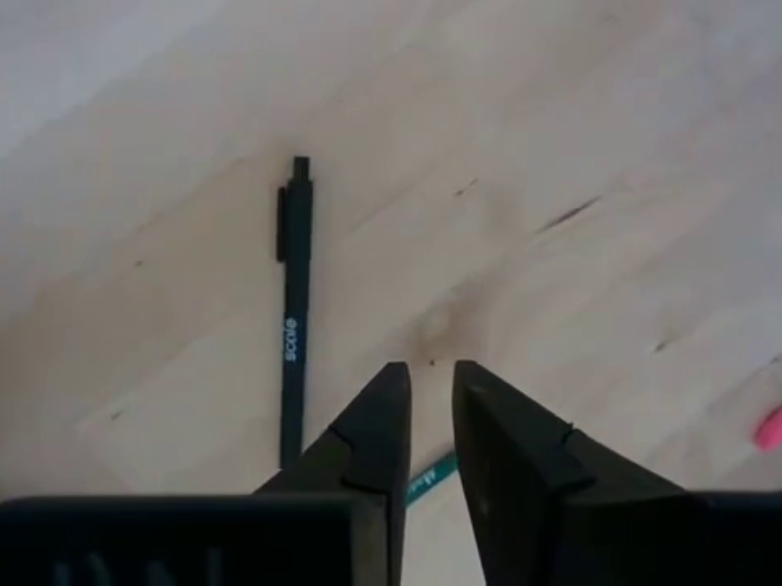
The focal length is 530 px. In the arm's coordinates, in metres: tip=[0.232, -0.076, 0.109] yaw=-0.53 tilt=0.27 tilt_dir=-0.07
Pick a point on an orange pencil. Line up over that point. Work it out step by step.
Orange pencil: at (776, 430)
Where the gripper would land: (333, 281)
Gap right in the picture ≈ 0.244 m
Gap up in the picture ≈ -0.094 m
Picture right, in the arm's axes = (cos(yaw), sin(yaw)) = (cos(-0.53), sin(-0.53)) = (0.863, -0.506)
Picture up, in the arm's axes = (-sin(yaw), cos(yaw)) = (0.506, 0.863)
Move = gap right · picture right + gap up · picture up = 0.244 · (0.863, -0.506) + (-0.094) · (0.506, 0.863) = (0.163, -0.205) m
Goal = tip + move = (0.232, -0.076) + (0.163, -0.205) = (0.395, -0.281) m
Length of the move = √(0.163² + (-0.205)²) = 0.262 m
Lined up already (within 0.02 m)? 0.262 ≥ 0.02, so no
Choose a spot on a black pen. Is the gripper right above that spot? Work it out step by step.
Black pen: at (295, 194)
Where the gripper would land: (333, 281)
Gap right in the picture ≈ -0.015 m
Gap up in the picture ≈ 0.036 m
Picture right, in the arm's axes = (cos(yaw), sin(yaw)) = (cos(-0.53), sin(-0.53)) = (0.863, -0.506)
Picture up, in the arm's axes = (-sin(yaw), cos(yaw)) = (0.506, 0.863)
Move = gap right · picture right + gap up · picture up = -0.015 · (0.863, -0.506) + 0.036 · (0.506, 0.863) = (0.005, 0.039) m
Goal = tip + move = (0.232, -0.076) + (0.005, 0.039) = (0.237, -0.037) m
Length of the move = √(0.005² + 0.039²) = 0.039 m
Lined up (within 0.02 m)? 0.039 ≥ 0.02, so no
